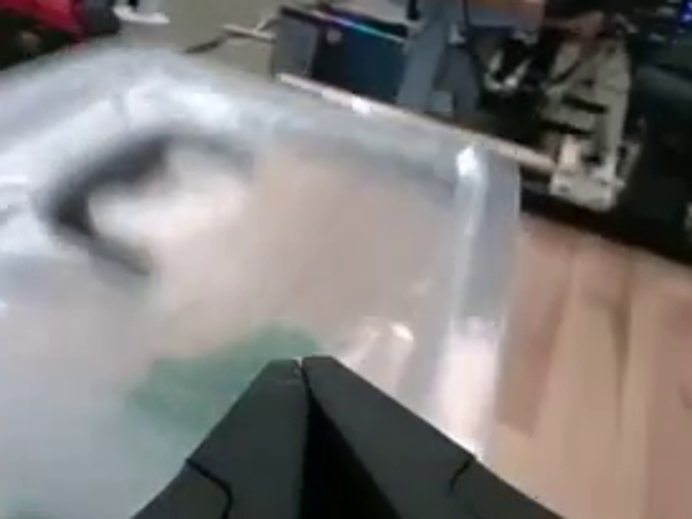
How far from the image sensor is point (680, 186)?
724 mm

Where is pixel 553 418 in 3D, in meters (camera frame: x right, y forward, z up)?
(0.114, 0.487, -0.090)

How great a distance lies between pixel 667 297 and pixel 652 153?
131 mm

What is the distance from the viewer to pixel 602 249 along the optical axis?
71.6cm

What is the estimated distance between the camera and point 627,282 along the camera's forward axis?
2.185ft

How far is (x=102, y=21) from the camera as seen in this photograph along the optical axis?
2636 millimetres

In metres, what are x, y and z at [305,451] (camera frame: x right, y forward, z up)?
(-0.004, 0.081, -0.019)

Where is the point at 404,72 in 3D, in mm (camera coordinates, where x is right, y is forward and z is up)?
(159, 2422, 542)

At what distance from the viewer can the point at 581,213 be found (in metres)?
0.743

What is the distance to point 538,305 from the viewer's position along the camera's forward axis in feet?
1.977

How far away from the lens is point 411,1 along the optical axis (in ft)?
7.000

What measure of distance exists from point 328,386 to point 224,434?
0.018 m

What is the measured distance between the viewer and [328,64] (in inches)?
101.90

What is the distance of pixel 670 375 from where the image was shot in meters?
0.558

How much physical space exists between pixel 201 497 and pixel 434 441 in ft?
0.080
